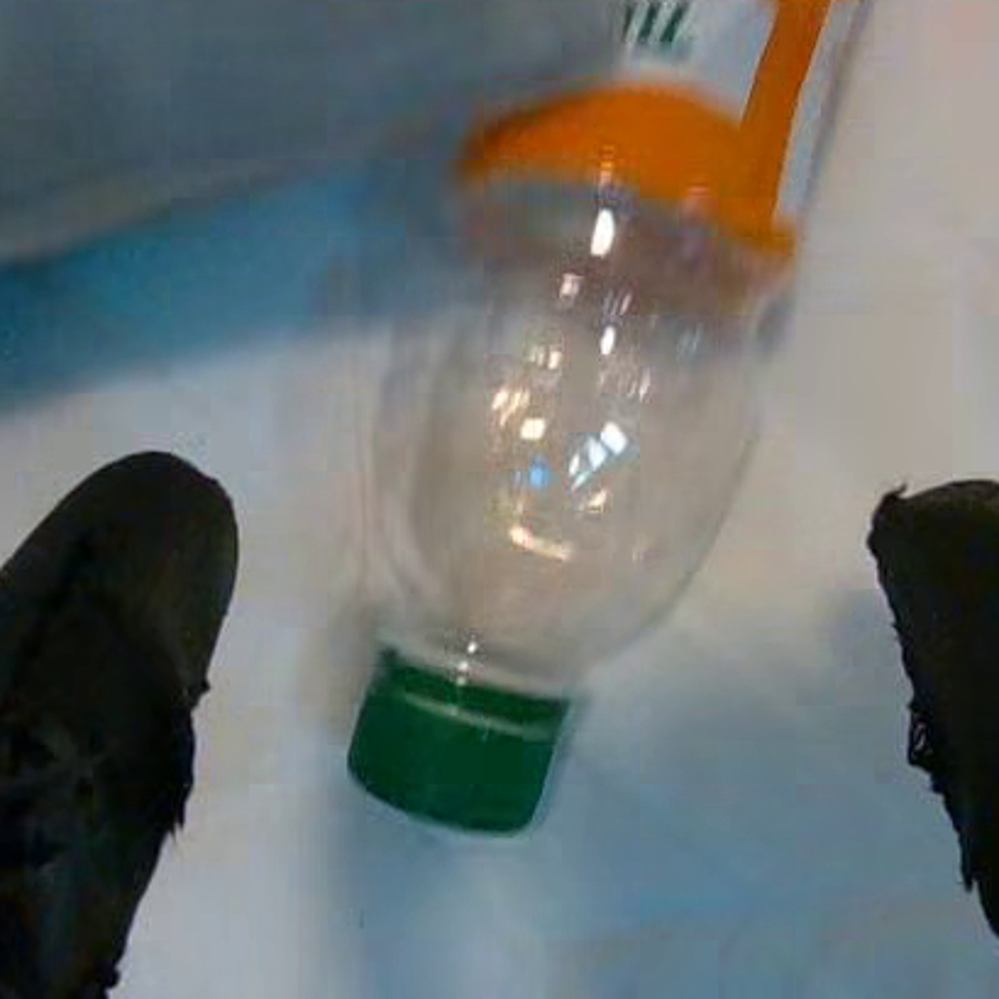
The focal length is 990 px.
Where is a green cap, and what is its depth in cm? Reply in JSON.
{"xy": [453, 751], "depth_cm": 16.0}
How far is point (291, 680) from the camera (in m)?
0.19
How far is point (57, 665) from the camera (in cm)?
6.8
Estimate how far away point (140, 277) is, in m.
0.21
